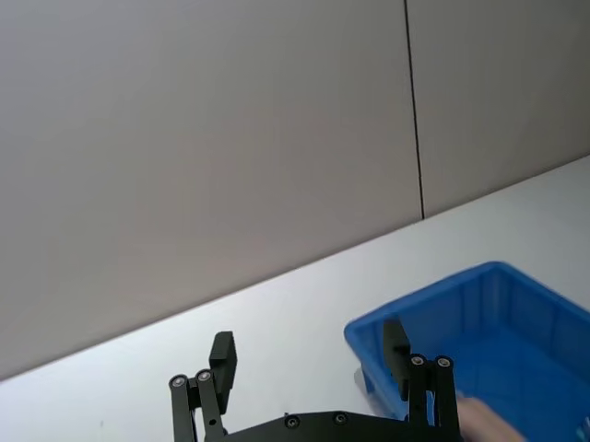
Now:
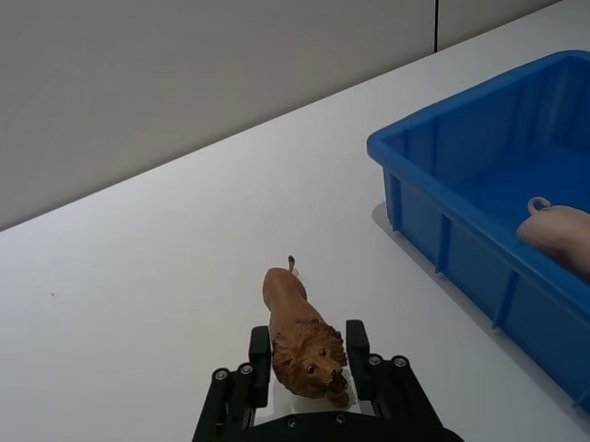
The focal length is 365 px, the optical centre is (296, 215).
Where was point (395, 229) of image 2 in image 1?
[368, 393]
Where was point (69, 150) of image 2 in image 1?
[128, 295]
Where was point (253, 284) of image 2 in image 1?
hidden
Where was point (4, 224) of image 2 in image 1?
[68, 350]
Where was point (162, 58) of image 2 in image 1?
[206, 231]
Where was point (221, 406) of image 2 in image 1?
on the gripper
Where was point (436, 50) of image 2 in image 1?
[423, 217]
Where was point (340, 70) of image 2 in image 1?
[343, 234]
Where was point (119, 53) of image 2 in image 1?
[176, 229]
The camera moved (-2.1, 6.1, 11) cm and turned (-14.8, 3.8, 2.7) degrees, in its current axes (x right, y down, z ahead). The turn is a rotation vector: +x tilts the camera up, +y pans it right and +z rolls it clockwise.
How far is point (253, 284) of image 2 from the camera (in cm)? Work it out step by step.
Match in image 1: hidden, so can't triangulate
Estimated depth ≈ 25.6 cm
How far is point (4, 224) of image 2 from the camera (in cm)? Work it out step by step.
Match in image 1: (68, 350)
Lens distortion: small
Corrected for the turn = (68, 350) rotated by (14.8, -3.8, -2.7) degrees = (53, 264)
Disparity in x = 53 - 4 = 49 px
Pixels from centre = 53 - 296 = -243 px
Depth = (focal length · move right - pixels from centre · move ahead) / disparity = (365 · (-2.1) - (-243) · 11) / 49 = (-766.5 - (-2673)) / 49 = 1906.5 / 49 = 38.9 cm
